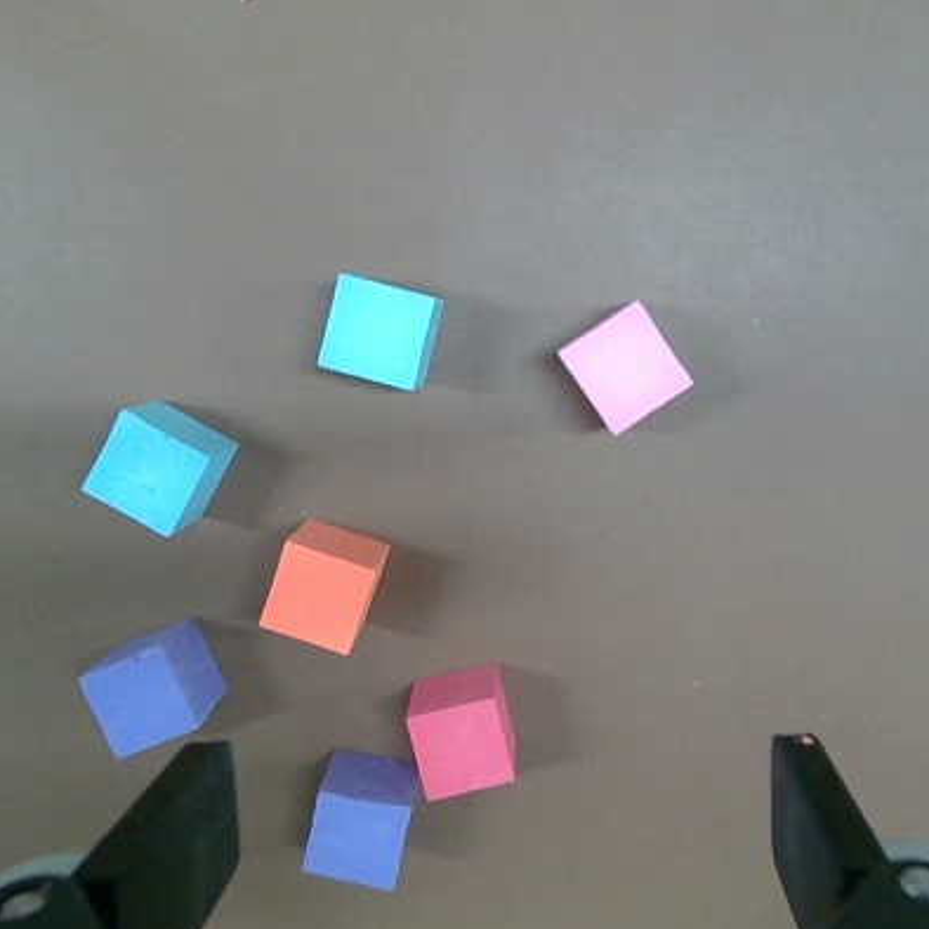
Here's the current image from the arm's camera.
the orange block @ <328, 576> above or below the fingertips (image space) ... above
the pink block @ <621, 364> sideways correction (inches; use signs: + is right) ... 1.9
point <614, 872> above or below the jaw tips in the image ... below
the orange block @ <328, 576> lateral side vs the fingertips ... left
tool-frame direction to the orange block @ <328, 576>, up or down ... down
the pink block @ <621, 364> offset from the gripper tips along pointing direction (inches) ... 15.9
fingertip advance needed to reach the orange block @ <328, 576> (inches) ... 15.7
